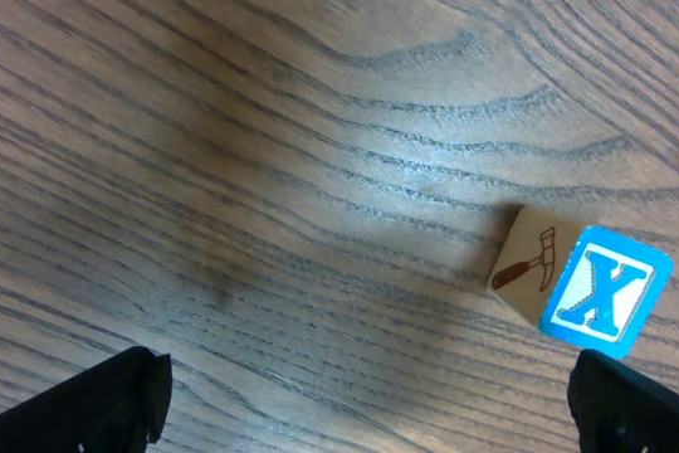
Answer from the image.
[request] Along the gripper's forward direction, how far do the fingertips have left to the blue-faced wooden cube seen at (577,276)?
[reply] 1.8 centimeters ahead.
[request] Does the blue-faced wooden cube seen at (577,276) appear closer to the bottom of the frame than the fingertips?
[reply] No.
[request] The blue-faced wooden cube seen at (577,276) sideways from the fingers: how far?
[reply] For the blue-faced wooden cube seen at (577,276): 5.8 centimeters to the right.
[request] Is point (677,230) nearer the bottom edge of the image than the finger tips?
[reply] No.
